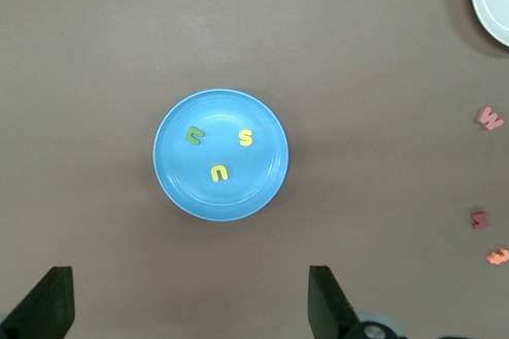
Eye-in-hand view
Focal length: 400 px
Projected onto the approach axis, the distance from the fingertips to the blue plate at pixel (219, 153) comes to 17.2 in.
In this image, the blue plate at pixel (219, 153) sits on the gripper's right.
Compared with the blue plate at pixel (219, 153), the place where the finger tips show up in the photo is lower.
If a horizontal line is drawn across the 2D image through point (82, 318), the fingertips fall above it.
